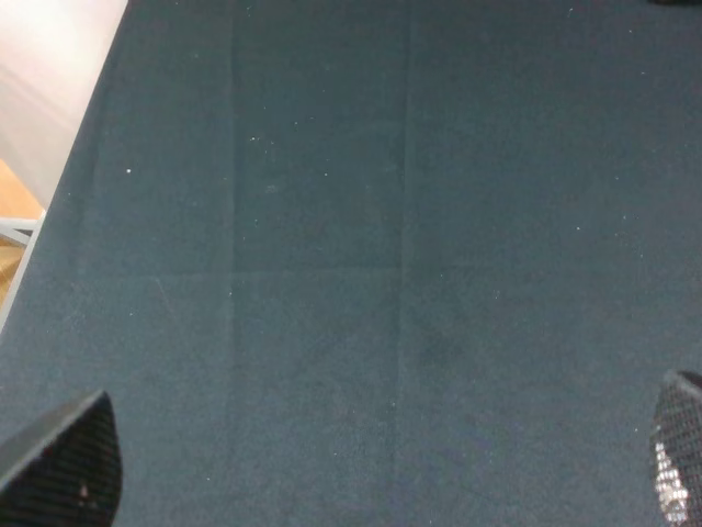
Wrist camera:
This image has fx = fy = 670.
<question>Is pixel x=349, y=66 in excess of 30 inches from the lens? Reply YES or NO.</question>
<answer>NO.</answer>
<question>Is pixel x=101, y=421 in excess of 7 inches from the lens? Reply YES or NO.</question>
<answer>NO.</answer>
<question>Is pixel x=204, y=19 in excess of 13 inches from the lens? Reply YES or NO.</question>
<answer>YES.</answer>
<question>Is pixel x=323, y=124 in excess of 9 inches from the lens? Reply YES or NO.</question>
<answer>YES.</answer>
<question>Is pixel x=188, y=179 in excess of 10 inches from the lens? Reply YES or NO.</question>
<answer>YES.</answer>
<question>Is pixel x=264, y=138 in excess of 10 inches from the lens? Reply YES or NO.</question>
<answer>YES.</answer>
